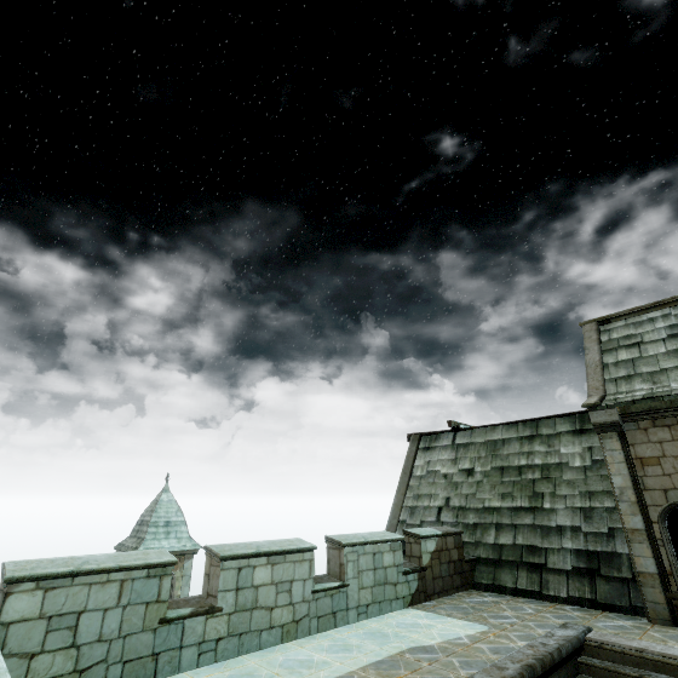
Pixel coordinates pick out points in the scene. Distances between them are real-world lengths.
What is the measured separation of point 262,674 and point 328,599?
8.52 ft

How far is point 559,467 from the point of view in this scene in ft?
44.1

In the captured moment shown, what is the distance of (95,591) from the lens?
5.73m

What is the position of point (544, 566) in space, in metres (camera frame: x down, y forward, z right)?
(6.67, 11.55, 5.97)

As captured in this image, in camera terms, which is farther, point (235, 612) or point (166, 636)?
point (235, 612)

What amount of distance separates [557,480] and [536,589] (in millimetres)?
3508

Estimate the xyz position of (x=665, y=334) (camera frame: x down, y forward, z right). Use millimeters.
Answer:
(-92, 11510, 9360)

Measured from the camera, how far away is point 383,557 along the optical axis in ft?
33.0

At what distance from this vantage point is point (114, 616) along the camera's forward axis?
581 cm

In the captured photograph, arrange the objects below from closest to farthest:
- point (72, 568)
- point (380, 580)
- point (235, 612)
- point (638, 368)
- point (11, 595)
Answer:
point (11, 595) < point (72, 568) < point (235, 612) < point (380, 580) < point (638, 368)

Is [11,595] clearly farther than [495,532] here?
No

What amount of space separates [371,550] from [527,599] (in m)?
4.99

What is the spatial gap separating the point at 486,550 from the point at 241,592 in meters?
9.02

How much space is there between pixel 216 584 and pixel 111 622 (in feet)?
5.79

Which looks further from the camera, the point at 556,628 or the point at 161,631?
the point at 556,628

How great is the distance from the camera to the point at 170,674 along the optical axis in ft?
20.0

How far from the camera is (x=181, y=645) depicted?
20.8 ft

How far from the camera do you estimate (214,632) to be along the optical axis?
22.1 ft

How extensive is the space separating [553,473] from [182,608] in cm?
1207

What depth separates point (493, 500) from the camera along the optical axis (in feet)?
46.2

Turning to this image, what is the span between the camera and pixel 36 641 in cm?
514

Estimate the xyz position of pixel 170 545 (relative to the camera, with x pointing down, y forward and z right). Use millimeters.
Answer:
(18070, 33179, -14790)

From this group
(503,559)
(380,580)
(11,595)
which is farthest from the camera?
(503,559)
